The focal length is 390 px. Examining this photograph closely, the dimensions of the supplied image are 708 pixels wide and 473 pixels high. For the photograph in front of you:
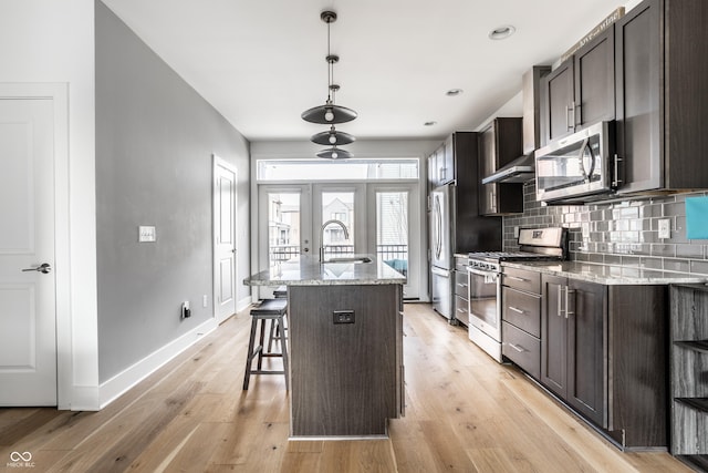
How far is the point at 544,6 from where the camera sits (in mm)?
2646

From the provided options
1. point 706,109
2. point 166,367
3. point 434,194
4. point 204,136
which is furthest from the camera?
point 434,194

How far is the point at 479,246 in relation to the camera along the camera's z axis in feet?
15.9

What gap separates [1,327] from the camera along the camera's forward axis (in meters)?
2.48

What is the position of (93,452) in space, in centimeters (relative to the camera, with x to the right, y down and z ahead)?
(-133, 110, 198)

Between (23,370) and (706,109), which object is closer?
(706,109)

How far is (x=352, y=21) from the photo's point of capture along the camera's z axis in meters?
2.83

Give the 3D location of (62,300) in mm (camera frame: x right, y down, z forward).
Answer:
(-1859, 409, 2473)

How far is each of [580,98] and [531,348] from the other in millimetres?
1774

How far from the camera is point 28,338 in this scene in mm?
2480

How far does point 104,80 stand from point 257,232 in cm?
383

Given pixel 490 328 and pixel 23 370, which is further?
pixel 490 328

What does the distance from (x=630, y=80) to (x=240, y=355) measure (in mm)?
3558

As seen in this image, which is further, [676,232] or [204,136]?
[204,136]

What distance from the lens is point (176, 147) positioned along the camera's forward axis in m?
3.69

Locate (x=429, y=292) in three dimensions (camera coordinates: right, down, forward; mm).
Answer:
(1192, 887, 6098)

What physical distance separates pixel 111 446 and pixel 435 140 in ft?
18.5

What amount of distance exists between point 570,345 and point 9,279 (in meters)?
3.50

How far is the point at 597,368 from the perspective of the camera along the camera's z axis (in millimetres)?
2049

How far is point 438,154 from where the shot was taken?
5.54 meters

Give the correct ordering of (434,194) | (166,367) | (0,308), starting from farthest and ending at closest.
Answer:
1. (434,194)
2. (166,367)
3. (0,308)

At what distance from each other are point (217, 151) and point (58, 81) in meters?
2.36

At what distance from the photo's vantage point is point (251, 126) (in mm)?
5516
